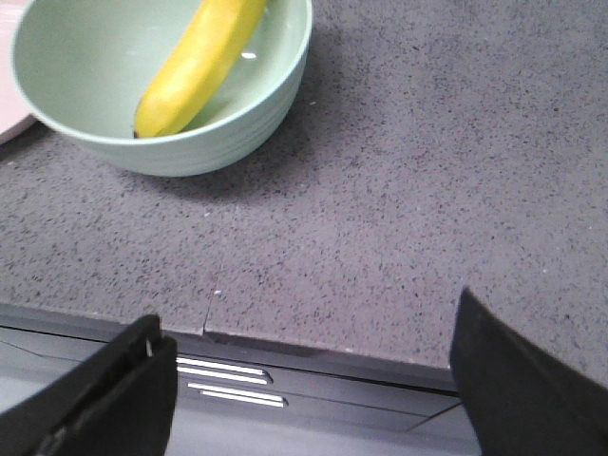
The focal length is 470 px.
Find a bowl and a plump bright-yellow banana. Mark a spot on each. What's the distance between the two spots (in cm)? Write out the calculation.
Bowl: at (87, 56), depth ≈ 36.0 cm
Plump bright-yellow banana: at (222, 26), depth ≈ 32.9 cm
Gap in the image plane ≈ 10.8 cm
Depth gap = 36.0 - 32.9 = 3.1 cm
Distance = √(gap in the image plane² + depth gap²) = √(10.8² + 3.1²) = 11.2 cm
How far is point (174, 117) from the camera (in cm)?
33.2
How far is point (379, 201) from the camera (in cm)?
34.4
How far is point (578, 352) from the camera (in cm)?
28.7
